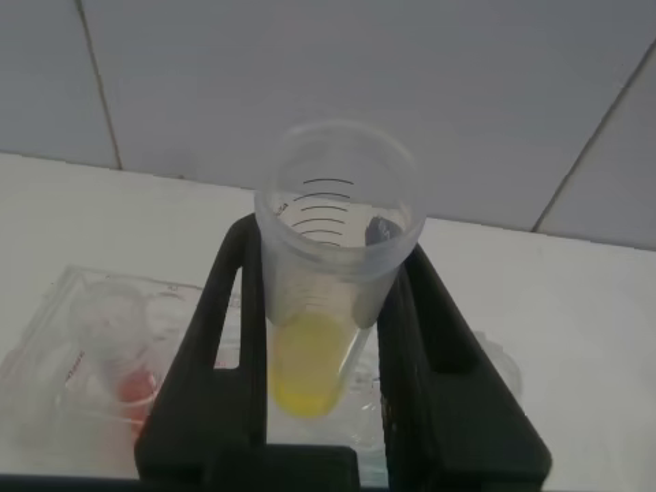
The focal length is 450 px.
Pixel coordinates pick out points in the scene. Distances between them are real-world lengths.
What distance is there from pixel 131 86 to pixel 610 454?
43.4 centimetres

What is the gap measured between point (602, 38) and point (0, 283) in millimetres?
460

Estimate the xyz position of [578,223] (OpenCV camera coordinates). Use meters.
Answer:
(0.221, -0.020, 0.418)

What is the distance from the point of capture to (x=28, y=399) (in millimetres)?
260

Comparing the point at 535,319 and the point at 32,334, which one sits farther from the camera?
the point at 535,319

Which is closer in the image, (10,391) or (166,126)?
(10,391)

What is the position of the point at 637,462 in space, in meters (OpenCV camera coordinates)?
(0.188, 0.133, 0.289)

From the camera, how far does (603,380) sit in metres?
0.33

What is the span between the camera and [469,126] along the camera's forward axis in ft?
1.19

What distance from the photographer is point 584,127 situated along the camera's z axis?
1.160 ft

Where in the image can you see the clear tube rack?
[66,347]

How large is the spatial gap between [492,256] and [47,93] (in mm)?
417

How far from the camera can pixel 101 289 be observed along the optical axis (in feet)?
1.06

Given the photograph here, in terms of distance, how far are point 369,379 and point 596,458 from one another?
0.14 metres

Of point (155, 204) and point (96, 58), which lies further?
point (155, 204)

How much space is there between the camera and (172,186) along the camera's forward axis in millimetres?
415

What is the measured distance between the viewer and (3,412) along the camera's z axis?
252mm

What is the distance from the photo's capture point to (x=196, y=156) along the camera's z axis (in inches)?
15.86
